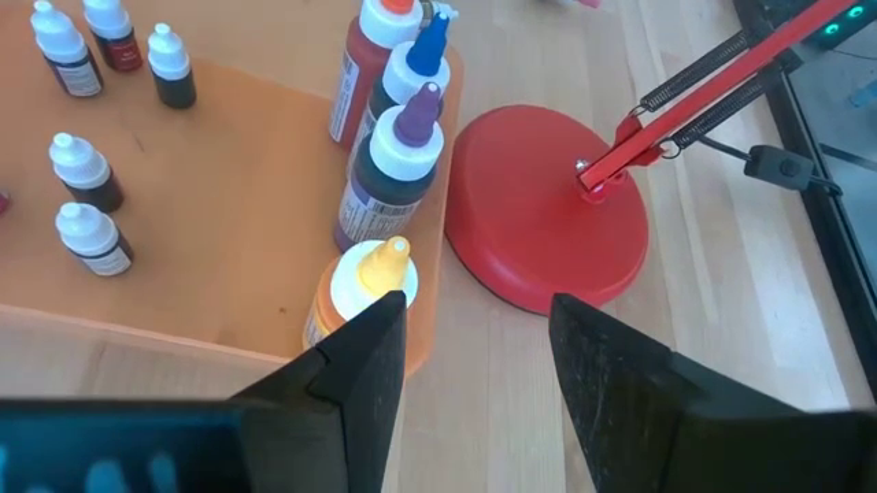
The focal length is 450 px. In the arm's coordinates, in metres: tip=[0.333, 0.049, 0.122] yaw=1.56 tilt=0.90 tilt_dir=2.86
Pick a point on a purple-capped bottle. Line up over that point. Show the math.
Purple-capped bottle: pixel (400, 149)
Where the gripper would land: (372, 403)
Offset right in the picture: about -0.015 m (measured in the arm's xy plane; from this camera angle, the point appears right of the landing spot)
Offset up in the picture: about 0.076 m
Picture right, in the arm's axes = (cos(yaw), sin(yaw)) = (cos(1.56), sin(1.56)) = (0.011, 1.000)
Picture up, in the arm's axes = (-sin(yaw), cos(yaw)) = (-1.000, 0.011)
Move = offset right * picture right + offset up * picture up = -0.015 * (0.011, 1.000) + 0.076 * (-1.000, 0.011) = (-0.076, -0.014) m
New position = tip + move = (0.333, 0.049) + (-0.076, -0.014) = (0.257, 0.035) m
Length of the move = sqrt((-0.076)^2 + (-0.014)^2) = 0.077 m
Lined up to begin with (within 0.02 m)? 0.077 >= 0.02, so no
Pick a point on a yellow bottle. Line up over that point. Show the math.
Yellow bottle: pixel (373, 271)
Where the gripper would land: (372, 403)
Offset right in the picture: about -0.022 m
Offset up in the picture: about 0.023 m
Picture right, in the arm's axes = (cos(yaw), sin(yaw)) = (cos(1.56), sin(1.56)) = (0.011, 1.000)
Picture up, in the arm's axes = (-sin(yaw), cos(yaw)) = (-1.000, 0.011)
Move = offset right * picture right + offset up * picture up = -0.022 * (0.011, 1.000) + 0.023 * (-1.000, 0.011) = (-0.023, -0.022) m
New position = tip + move = (0.333, 0.049) + (-0.023, -0.022) = (0.310, 0.027) m
Length of the move = sqrt((-0.023)^2 + (-0.022)^2) = 0.032 m
Lined up to begin with (within 0.02 m)? 0.032 >= 0.02, so no
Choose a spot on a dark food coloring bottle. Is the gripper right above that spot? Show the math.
Dark food coloring bottle: pixel (65, 49)
Where the gripper would land: (372, 403)
Offset right in the picture: about -0.165 m
Offset up in the picture: about 0.141 m
Picture right, in the arm's axes = (cos(yaw), sin(yaw)) = (cos(1.56), sin(1.56)) = (0.011, 1.000)
Picture up, in the arm's axes = (-sin(yaw), cos(yaw)) = (-1.000, 0.011)
Move = offset right * picture right + offset up * picture up = -0.165 * (0.011, 1.000) + 0.141 * (-1.000, 0.011) = (-0.143, -0.163) m
New position = tip + move = (0.333, 0.049) + (-0.143, -0.163) = (0.190, -0.114) m
Length of the move = sqrt((-0.143)^2 + (-0.163)^2) = 0.217 m
Lined up (within 0.02 m)? 0.217 >= 0.02, so no
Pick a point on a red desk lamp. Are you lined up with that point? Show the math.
Red desk lamp: pixel (546, 226)
Where the gripper would land: (372, 403)
Offset right in the picture: about 0.093 m
Offset up in the picture: about 0.103 m
Picture right, in the arm's axes = (cos(yaw), sin(yaw)) = (cos(1.56), sin(1.56)) = (0.011, 1.000)
Picture up, in the arm's axes = (-sin(yaw), cos(yaw)) = (-1.000, 0.011)
Move = offset right * picture right + offset up * picture up = 0.093 * (0.011, 1.000) + 0.103 * (-1.000, 0.011) = (-0.102, 0.094) m
New position = tip + move = (0.333, 0.049) + (-0.102, 0.094) = (0.231, 0.143) m
Length of the move = sqrt((-0.102)^2 + 0.094^2) = 0.139 m
Lined up (within 0.02 m)? 0.139 >= 0.02, so no
